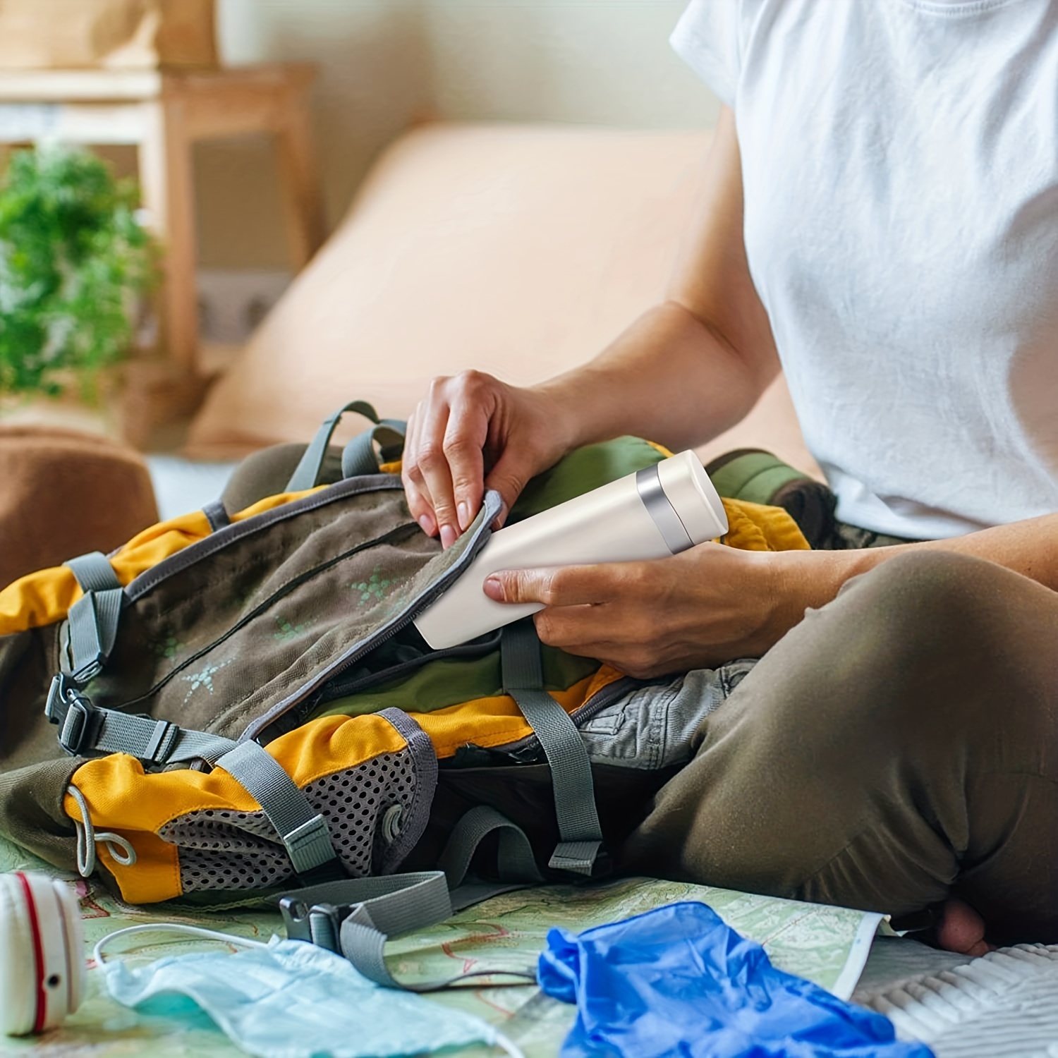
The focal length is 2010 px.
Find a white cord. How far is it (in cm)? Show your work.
Position in the image: (173, 929)
Edge pixels: (96, 941), (266, 944)
Span in the image = √((266 - 96)² + (944 - 941)²) = 170 px
Real span ≈ 10.3 cm
Depth = focal length · real span / span in the image = 2010 · 10.3 / 170 = 121.8 cm
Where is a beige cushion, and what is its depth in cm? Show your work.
Position in the image: (475, 276)
Edge pixels: (192, 429), (691, 200)
Span in the image = √((691 - 192)² + (429 - 200)²) = 549 px
Real span ≈ 63.1 cm
Depth = focal length · real span / span in the image = 2010 · 63.1 / 549 = 231.0 cm
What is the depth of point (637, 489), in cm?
131.6
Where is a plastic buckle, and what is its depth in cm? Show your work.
Position in the image: (68, 714)
Edge pixels: (58, 676), (77, 755)
Span in the image = √((77 - 58)² + (755 - 676)²) = 81 px
Real span ≈ 5.3 cm
Depth = focal length · real span / span in the image = 2010 · 5.3 / 81 = 131.5 cm
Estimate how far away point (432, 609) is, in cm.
133.3
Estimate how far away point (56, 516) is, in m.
1.666
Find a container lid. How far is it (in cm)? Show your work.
Position in the image: (693, 496)
Edge pixels: (672, 456), (714, 537)
Span in the image = √((714 - 672)² + (537 - 456)²) = 91 px
Real span ≈ 6.0 cm
Depth = focal length · real span / span in the image = 2010 · 6.0 / 91 = 132.5 cm
